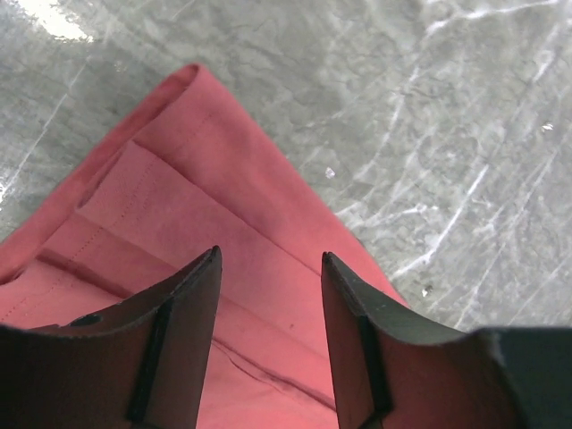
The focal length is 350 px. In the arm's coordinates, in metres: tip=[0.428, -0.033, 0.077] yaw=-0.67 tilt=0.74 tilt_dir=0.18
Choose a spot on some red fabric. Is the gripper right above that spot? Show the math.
Red fabric: pixel (188, 178)
Where the gripper would land: (223, 219)
Offset right in the image ≈ -0.019 m
Offset up in the image ≈ 0.026 m
Image right, in the arm's axes = (cos(yaw), sin(yaw)) = (cos(-0.67), sin(-0.67)) = (0.784, -0.621)
Image up, in the arm's axes = (-sin(yaw), cos(yaw)) = (0.621, 0.784)
Move = offset right * image right + offset up * image up = -0.019 * (0.784, -0.621) + 0.026 * (0.621, 0.784) = (0.001, 0.032) m
Goal = tip + move = (0.428, -0.033) + (0.001, 0.032) = (0.429, -0.001) m
Length of the move = sqrt(0.001^2 + 0.032^2) = 0.032 m
Lined up (within 0.02 m)? 0.032 >= 0.02, so no
